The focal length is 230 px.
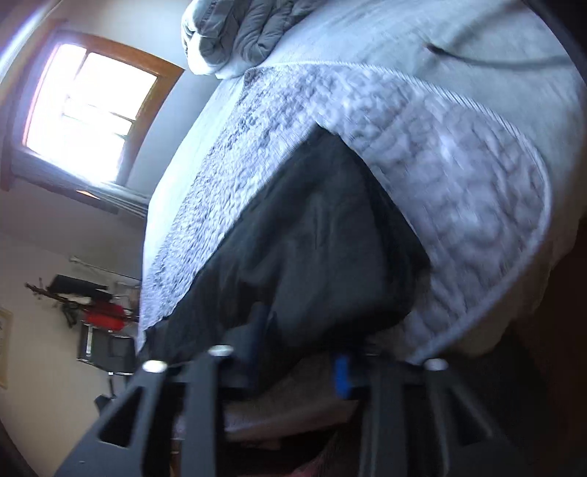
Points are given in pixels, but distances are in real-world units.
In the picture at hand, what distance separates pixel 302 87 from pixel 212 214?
1.000 ft

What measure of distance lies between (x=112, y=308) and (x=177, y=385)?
8.980 feet

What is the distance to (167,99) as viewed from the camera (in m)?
1.506

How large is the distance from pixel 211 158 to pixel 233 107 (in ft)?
0.758

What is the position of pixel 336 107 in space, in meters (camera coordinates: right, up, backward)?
(0.052, 0.172, -0.229)

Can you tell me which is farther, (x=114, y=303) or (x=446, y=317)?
(x=114, y=303)

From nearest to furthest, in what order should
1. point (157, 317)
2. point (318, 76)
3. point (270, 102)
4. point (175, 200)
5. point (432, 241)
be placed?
point (432, 241)
point (318, 76)
point (270, 102)
point (157, 317)
point (175, 200)

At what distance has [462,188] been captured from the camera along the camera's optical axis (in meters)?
0.121

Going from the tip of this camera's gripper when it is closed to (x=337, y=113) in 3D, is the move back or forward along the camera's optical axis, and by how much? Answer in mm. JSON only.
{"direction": "forward", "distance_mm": 96}

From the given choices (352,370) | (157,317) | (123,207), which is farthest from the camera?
(123,207)

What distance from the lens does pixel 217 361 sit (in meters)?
0.073

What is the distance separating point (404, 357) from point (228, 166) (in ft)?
1.614

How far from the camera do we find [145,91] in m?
1.417

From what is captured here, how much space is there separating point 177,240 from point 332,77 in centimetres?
64.0

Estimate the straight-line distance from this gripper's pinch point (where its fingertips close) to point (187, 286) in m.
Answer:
0.425

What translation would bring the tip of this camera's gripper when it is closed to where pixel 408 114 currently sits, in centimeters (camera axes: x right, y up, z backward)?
(10.5, 16.1, -3.1)

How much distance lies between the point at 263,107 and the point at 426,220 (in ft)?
1.480

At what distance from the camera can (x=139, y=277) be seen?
8.828 feet

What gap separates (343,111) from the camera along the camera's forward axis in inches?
8.60

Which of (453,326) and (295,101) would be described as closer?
(453,326)

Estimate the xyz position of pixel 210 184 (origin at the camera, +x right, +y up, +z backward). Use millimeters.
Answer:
(-217, 172, -548)

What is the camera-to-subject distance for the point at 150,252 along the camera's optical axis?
109.8cm

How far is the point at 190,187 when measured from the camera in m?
0.799

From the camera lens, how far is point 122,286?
228.7 centimetres

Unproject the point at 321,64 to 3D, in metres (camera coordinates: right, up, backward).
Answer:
(0.051, 0.327, -0.294)

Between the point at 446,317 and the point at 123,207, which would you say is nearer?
the point at 446,317

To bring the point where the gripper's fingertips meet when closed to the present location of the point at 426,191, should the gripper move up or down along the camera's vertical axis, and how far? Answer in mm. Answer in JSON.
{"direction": "up", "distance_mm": 80}
